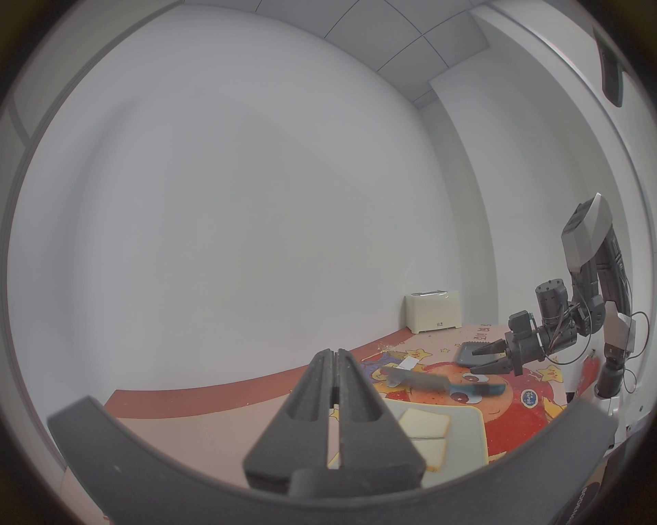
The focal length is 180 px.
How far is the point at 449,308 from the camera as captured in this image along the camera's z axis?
0.648 metres

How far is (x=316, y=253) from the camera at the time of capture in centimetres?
55.4

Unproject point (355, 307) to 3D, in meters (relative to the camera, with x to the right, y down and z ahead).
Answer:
(0.087, 0.156, 0.614)

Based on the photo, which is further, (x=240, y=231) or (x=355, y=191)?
(x=355, y=191)

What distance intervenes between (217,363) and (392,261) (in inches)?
28.83

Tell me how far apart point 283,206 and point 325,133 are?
42.2 cm

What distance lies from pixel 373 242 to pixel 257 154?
530 mm

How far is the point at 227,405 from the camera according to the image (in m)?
0.270

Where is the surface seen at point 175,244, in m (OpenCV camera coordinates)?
(-0.368, -0.044, 0.336)

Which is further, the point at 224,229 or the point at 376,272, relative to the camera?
the point at 376,272

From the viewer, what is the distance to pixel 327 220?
59.5 centimetres

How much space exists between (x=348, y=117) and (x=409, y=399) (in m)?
1.134

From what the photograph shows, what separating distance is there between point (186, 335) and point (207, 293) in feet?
0.374

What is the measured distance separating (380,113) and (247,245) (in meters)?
1.242

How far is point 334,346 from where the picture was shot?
54.7 cm

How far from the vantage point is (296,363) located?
0.467m

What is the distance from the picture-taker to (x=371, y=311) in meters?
0.657

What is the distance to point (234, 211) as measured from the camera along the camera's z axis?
42.8cm

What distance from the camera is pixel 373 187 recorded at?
76.4 cm

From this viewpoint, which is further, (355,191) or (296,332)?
(355,191)

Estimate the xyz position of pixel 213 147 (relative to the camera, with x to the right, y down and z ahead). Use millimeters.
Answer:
(-340, -336, 400)
